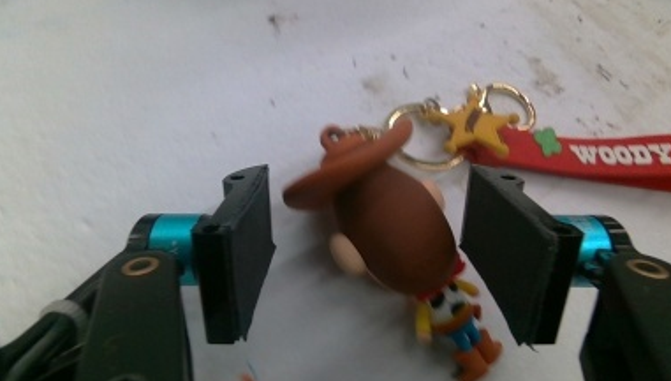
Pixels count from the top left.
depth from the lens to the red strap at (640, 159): 5.4in.
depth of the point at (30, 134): 4.6in.
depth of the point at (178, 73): 5.4in.
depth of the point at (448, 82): 6.0in.
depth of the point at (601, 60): 6.9in.
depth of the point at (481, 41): 6.7in.
